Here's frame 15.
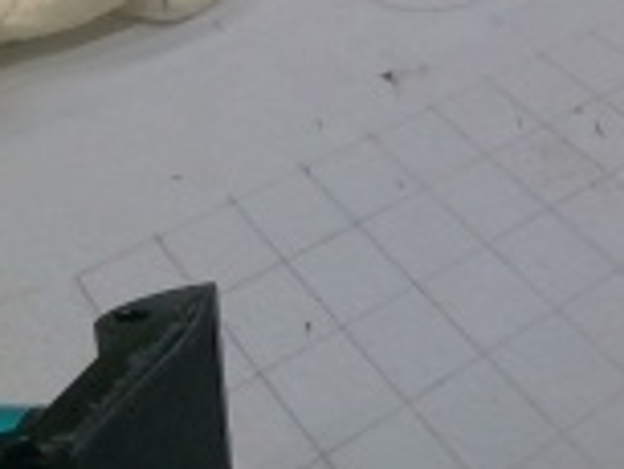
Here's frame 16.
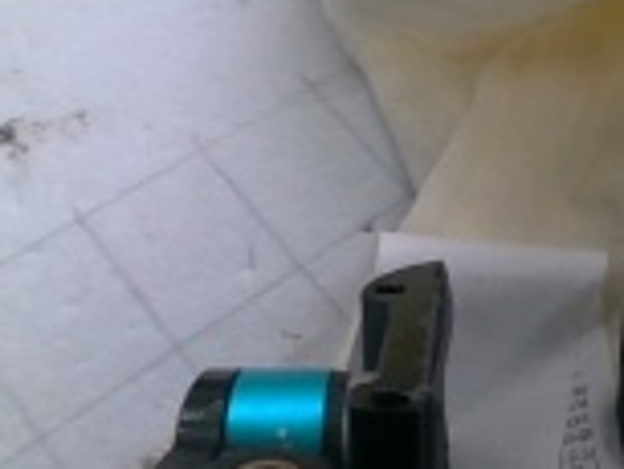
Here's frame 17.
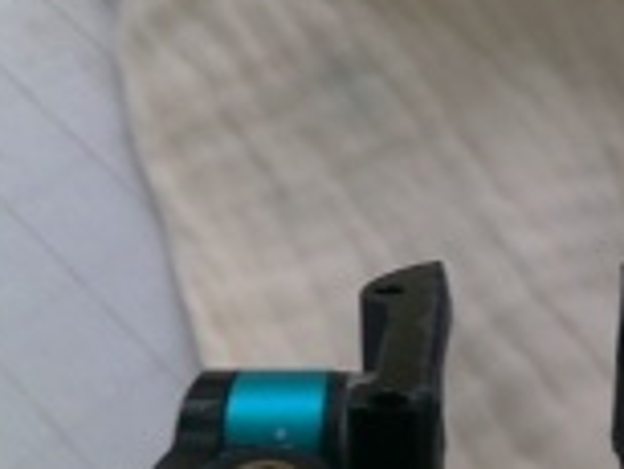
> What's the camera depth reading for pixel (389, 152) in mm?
183 mm
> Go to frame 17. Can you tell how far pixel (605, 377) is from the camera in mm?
160 mm
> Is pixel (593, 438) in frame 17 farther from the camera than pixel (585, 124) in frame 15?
no
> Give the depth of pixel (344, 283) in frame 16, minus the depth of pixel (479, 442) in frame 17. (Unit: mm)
-29 mm
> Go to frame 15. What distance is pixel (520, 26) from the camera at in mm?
260 mm
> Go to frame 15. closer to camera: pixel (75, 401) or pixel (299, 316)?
pixel (75, 401)
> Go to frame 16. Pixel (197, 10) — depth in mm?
148 mm
